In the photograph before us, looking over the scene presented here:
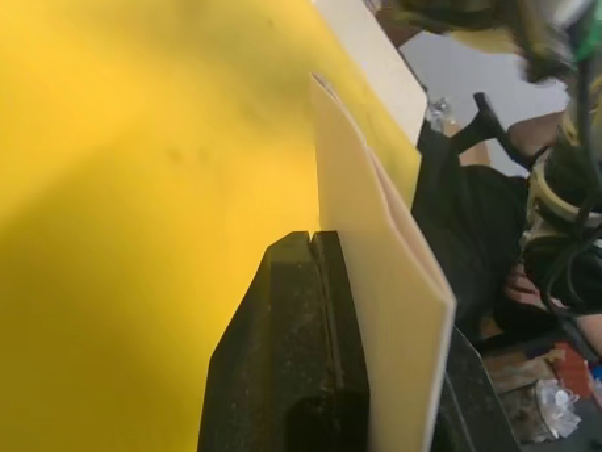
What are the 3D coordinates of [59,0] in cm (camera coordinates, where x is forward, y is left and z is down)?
(19.1, 9.2, -8.6)

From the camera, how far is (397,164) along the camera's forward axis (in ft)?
1.325

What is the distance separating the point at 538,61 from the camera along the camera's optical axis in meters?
0.162

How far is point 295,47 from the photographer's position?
354 millimetres

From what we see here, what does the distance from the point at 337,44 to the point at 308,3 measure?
40mm

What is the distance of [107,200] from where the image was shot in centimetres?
16.8

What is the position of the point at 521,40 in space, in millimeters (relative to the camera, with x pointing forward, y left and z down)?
(167, -71, -60)

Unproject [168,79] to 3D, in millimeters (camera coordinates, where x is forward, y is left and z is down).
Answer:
(224, 58, -65)

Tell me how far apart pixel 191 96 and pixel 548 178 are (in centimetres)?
21.5

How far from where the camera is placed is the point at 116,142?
0.183 m

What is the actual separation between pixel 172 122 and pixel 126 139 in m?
0.030

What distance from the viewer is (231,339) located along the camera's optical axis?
0.218ft

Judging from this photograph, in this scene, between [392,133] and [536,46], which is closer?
[536,46]

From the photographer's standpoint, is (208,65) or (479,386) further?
(208,65)

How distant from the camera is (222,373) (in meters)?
0.063

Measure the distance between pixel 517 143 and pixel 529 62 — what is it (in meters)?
1.020

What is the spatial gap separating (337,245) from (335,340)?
0.056ft

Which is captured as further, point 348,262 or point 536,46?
point 536,46

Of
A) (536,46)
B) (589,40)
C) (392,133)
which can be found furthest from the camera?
(392,133)

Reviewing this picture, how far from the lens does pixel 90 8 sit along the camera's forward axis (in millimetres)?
203

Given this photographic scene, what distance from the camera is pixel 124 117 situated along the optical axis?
0.191m

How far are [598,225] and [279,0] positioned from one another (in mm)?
258

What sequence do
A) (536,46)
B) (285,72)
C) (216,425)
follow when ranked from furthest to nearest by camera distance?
(285,72), (536,46), (216,425)
